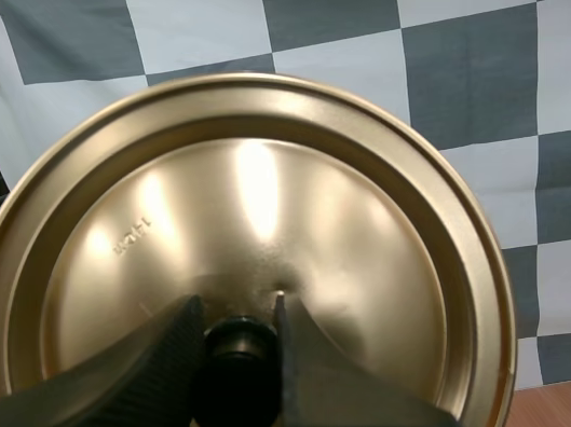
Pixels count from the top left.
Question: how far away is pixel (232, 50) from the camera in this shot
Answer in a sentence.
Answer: The camera depth at pixel (232, 50) is 50.7 cm.

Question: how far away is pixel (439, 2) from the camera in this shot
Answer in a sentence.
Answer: The camera depth at pixel (439, 2) is 48.7 cm.

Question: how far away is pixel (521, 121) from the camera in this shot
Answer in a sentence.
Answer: The camera depth at pixel (521, 121) is 52.3 cm.

